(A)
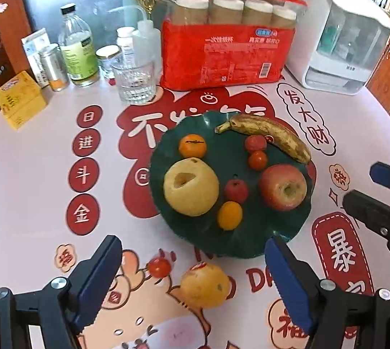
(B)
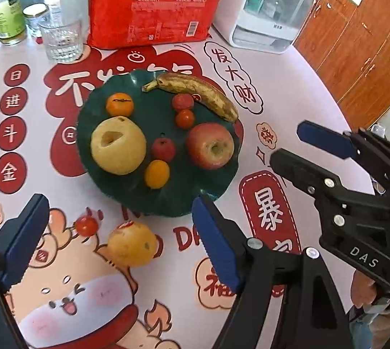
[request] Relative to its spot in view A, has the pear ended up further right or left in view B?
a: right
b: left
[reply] b: left
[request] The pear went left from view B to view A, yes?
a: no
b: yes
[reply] a: no
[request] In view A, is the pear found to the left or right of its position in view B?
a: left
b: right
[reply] b: right
